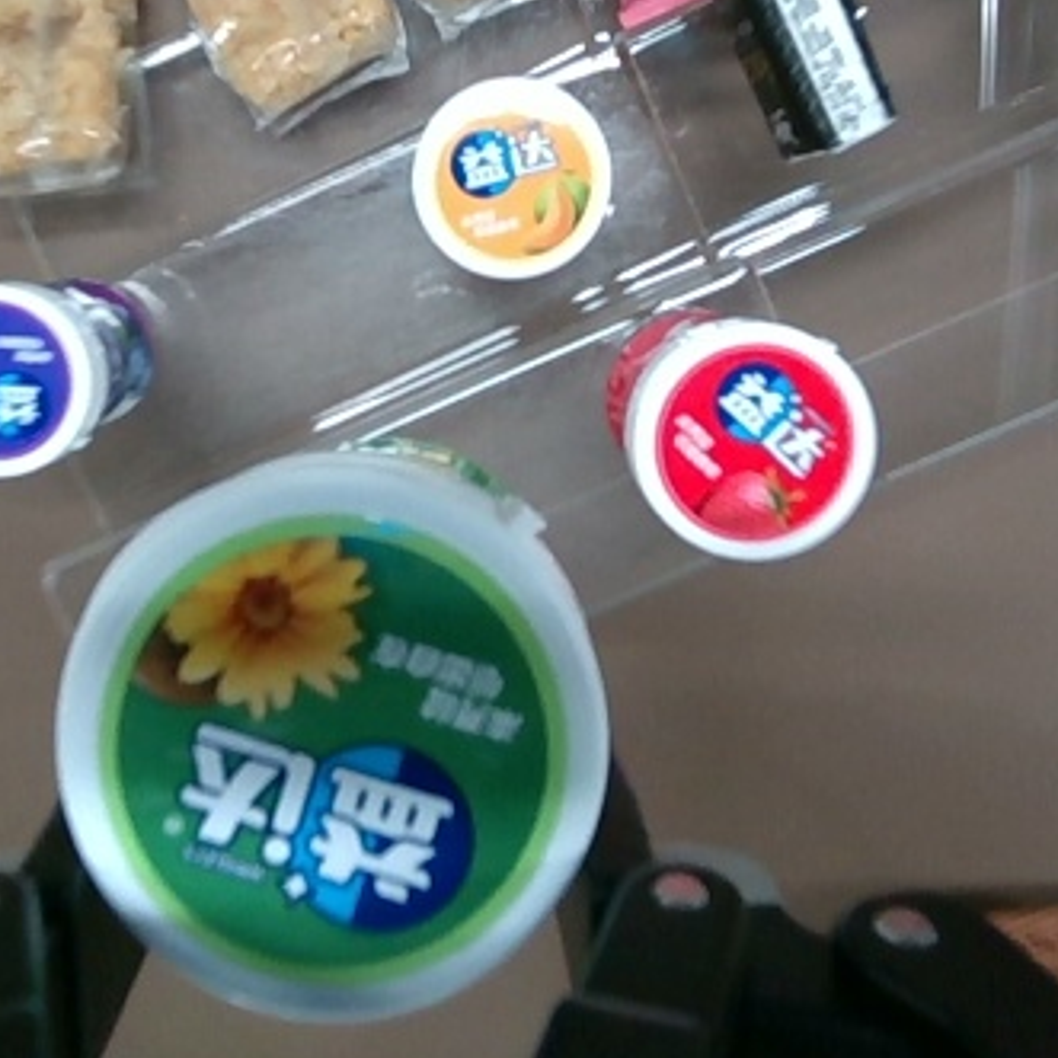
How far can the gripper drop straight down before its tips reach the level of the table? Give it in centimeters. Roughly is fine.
About 36 cm
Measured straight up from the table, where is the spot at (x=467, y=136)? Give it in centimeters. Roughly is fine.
About 17 cm
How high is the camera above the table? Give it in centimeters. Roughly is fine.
About 51 cm
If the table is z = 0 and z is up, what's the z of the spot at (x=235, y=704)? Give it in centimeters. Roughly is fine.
About 40 cm
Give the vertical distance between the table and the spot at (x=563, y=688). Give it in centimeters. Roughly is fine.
About 40 cm
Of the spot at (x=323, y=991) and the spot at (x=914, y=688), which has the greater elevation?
The spot at (x=323, y=991)
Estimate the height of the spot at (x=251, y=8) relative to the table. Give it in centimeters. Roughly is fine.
About 4 cm
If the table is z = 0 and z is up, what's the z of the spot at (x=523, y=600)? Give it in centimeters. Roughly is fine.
About 40 cm
